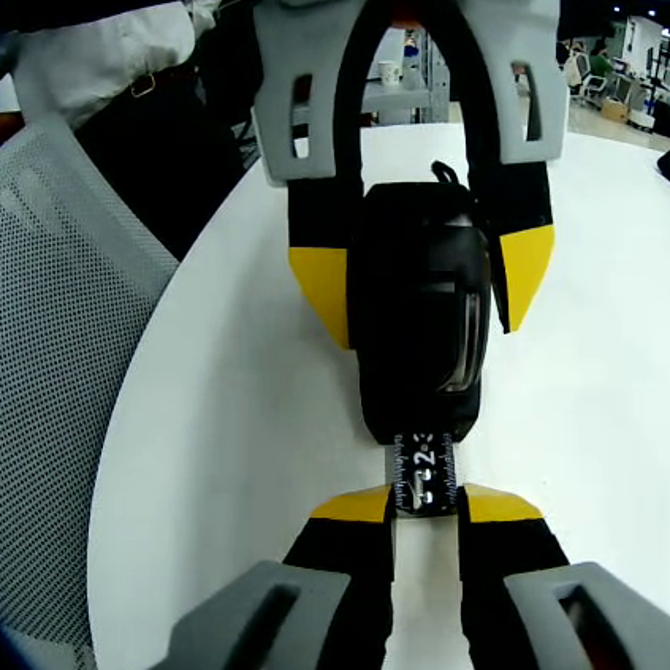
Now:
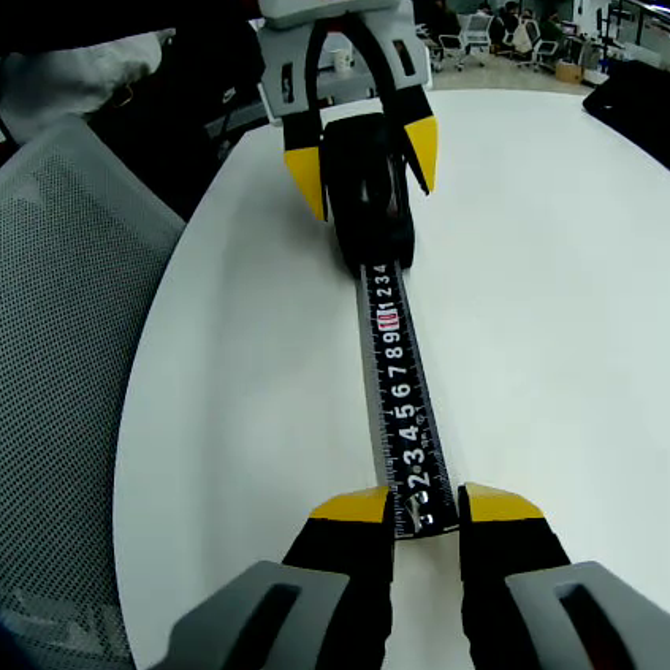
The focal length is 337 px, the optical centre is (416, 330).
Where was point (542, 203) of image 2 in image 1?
[629, 319]
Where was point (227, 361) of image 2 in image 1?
[207, 512]
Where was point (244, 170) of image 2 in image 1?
[258, 201]
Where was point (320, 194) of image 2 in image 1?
[339, 311]
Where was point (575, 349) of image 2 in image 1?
[644, 554]
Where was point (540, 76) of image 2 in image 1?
[586, 112]
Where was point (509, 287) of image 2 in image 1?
[585, 467]
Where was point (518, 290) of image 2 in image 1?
[596, 472]
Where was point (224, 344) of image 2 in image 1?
[203, 484]
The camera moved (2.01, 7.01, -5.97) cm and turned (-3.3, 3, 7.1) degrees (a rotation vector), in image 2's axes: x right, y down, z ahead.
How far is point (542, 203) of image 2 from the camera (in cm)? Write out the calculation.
Match in image 1: (629, 319)
Lens distortion: too large to triangulate
Depth by eye ≈ 24.8 cm
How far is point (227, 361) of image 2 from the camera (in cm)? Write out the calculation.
Match in image 1: (207, 512)
Lens distortion: too large to triangulate
Depth by eye ≈ 17.6 cm
